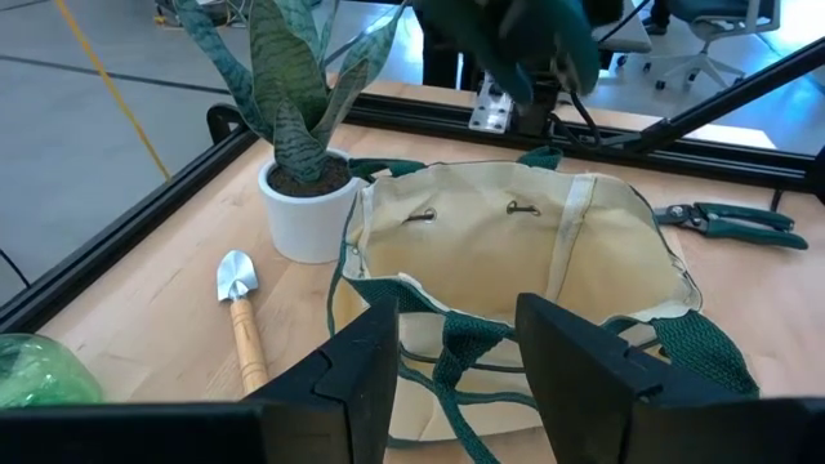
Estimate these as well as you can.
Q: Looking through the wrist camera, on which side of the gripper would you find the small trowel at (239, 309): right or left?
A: left
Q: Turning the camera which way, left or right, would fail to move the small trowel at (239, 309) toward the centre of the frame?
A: right
